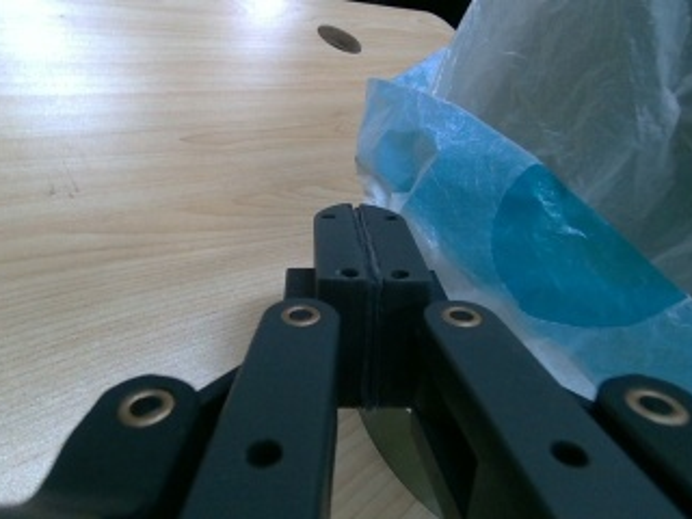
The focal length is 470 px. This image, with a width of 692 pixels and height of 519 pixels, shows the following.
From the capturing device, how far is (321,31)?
467 mm

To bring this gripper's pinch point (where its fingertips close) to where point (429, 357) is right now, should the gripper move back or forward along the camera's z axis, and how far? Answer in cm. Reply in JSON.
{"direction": "back", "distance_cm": 3.0}

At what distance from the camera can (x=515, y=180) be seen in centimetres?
12.6

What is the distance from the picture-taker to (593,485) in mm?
48

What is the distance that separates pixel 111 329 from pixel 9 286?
0.144 ft

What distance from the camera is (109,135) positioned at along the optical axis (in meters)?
0.259

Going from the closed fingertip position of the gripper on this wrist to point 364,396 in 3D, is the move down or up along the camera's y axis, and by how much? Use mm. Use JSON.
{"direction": "down", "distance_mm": 32}

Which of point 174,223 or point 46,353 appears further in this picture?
point 174,223

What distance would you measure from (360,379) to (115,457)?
5.0 centimetres

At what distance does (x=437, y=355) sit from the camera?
0.073 m

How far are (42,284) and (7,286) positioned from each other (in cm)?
1.2

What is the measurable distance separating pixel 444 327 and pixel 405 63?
482mm

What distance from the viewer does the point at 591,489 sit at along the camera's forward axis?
4.8cm

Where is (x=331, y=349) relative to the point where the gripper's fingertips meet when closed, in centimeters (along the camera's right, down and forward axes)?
(-0.2, 1.8, -3.8)

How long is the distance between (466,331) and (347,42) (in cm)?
46.2

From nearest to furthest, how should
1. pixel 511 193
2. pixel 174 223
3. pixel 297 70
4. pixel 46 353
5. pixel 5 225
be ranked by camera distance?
pixel 511 193 < pixel 46 353 < pixel 5 225 < pixel 174 223 < pixel 297 70

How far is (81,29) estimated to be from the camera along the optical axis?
12.17 inches

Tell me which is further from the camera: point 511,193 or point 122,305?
point 122,305

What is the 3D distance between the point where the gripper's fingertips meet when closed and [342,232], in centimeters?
0.2

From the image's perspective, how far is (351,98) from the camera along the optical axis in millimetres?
404

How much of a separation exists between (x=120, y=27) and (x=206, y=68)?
6.6 cm

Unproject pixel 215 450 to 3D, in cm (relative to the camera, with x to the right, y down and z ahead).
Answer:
(-1.5, 2.1, 5.1)

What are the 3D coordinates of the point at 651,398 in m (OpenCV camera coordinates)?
(0.041, 0.019, 0.064)

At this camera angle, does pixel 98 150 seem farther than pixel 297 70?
No

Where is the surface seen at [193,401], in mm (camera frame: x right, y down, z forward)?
(-20, 19, 61)

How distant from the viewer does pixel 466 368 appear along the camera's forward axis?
6.7 cm

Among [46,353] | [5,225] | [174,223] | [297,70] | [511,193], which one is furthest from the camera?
[297,70]
